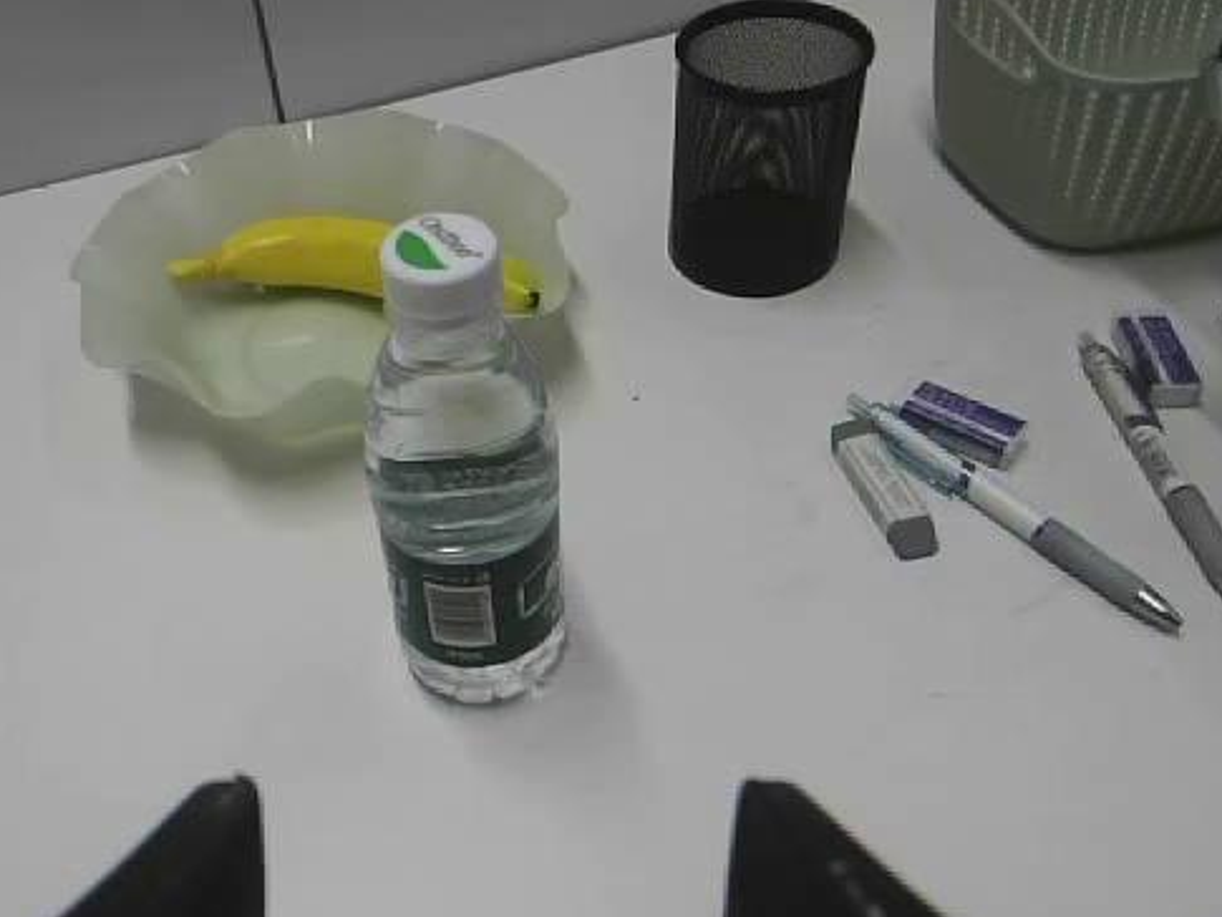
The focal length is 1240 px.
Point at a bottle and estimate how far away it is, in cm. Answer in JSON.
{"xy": [459, 442], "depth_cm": 33.6}
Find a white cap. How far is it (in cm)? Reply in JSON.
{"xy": [439, 255], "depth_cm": 31.3}
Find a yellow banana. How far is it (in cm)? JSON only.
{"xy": [288, 253], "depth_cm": 56.6}
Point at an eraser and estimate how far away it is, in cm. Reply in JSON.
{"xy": [862, 457], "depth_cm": 48.4}
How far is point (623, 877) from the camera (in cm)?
37.8
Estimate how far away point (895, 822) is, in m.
0.384
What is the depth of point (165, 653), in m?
0.454
